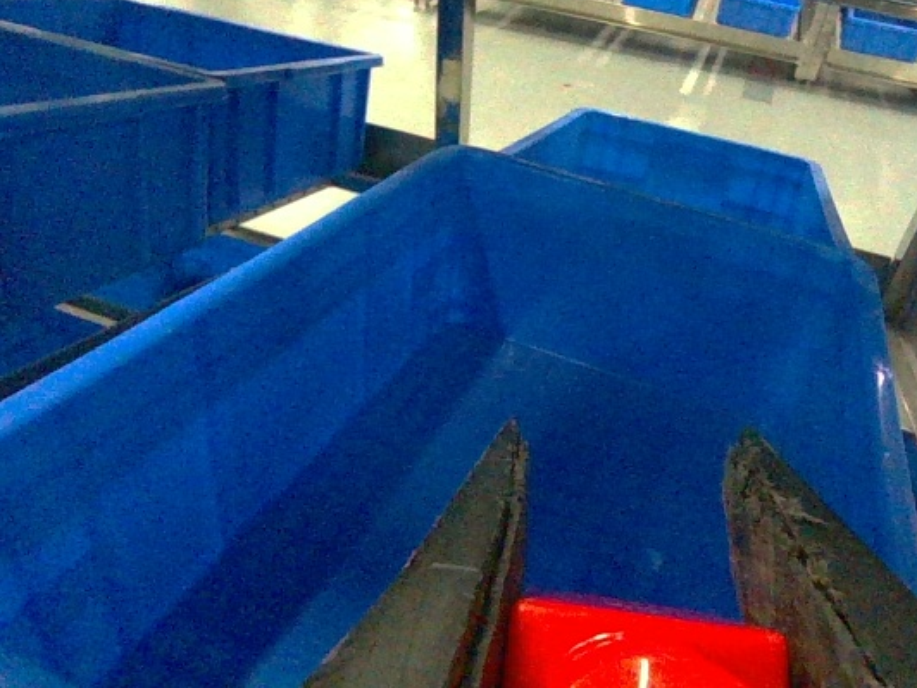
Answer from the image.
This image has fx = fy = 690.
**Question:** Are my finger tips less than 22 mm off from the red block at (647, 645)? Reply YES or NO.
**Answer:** NO

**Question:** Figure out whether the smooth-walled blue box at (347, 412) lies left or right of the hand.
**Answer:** left

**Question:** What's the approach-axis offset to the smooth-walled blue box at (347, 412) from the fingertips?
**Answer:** ~0.293 m

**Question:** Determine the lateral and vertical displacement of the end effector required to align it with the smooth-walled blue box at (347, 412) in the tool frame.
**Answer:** left 0.162 m; down 0.244 m

